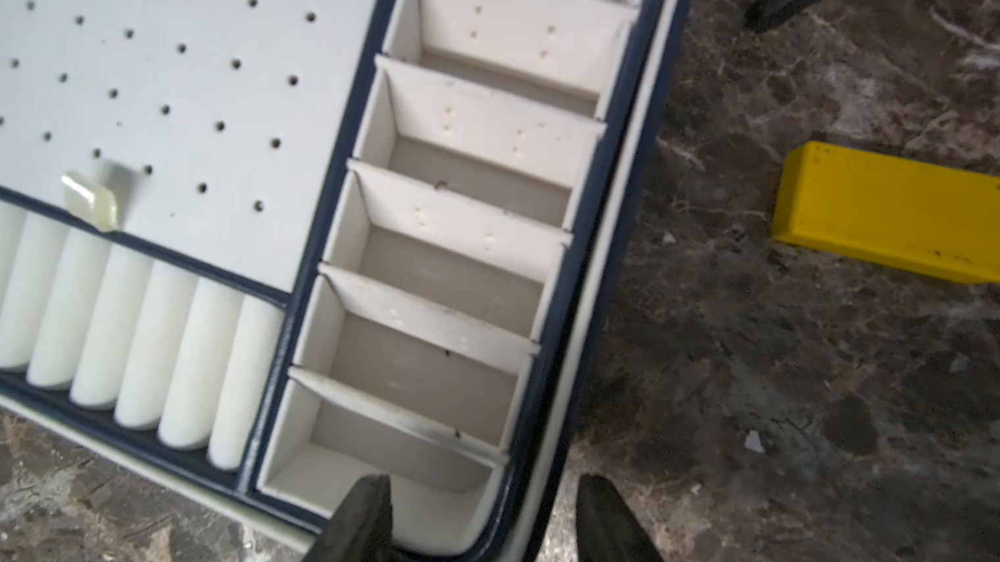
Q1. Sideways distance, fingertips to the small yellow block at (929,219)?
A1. 0.13 metres to the right.

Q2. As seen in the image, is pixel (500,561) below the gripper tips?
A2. Yes.

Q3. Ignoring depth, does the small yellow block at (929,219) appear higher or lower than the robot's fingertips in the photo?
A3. Higher.

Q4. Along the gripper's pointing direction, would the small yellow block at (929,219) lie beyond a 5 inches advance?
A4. No.

